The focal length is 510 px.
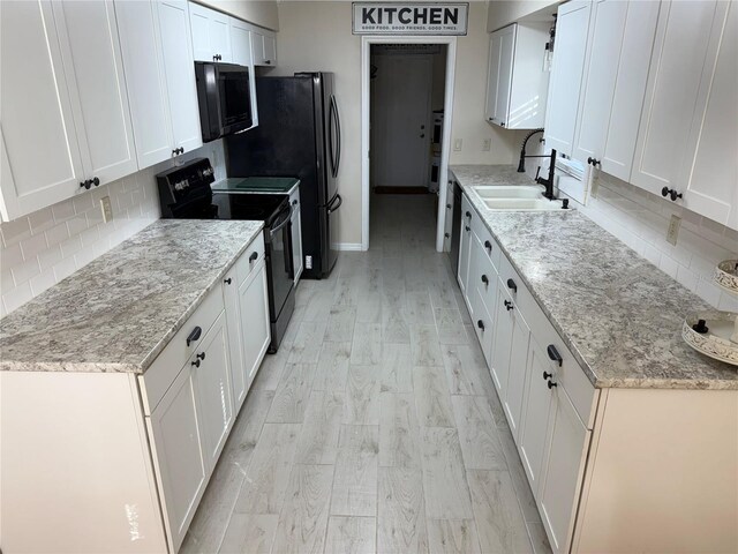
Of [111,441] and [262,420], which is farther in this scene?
[262,420]

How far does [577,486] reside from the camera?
1.62 m

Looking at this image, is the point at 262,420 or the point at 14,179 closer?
the point at 14,179

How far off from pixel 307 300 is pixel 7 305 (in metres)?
2.52

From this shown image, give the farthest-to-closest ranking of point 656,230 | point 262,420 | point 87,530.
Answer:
point 262,420 → point 656,230 → point 87,530

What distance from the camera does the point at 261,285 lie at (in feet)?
10.1

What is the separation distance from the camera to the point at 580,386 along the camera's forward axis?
1595mm

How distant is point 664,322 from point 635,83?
95cm

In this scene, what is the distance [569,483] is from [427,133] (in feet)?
22.3

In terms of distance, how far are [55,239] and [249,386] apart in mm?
1235

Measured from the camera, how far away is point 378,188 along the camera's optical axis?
8086 millimetres

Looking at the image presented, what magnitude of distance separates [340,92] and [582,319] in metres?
3.77

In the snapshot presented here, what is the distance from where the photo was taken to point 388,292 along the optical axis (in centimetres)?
441

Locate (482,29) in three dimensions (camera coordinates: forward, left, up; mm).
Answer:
(4707, -1050, 2287)

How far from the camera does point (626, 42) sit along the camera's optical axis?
210cm

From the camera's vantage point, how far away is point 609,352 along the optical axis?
159 centimetres

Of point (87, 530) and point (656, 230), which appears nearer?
point (87, 530)

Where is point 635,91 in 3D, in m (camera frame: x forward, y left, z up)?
(2.02, -1.06, 0.73)

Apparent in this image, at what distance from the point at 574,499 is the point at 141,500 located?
4.71ft

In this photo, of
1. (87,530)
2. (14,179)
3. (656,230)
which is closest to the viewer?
(14,179)

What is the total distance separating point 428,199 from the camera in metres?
7.61

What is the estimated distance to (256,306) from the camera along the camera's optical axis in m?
2.97

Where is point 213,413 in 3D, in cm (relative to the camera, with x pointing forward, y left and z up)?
(224, 68, -60)
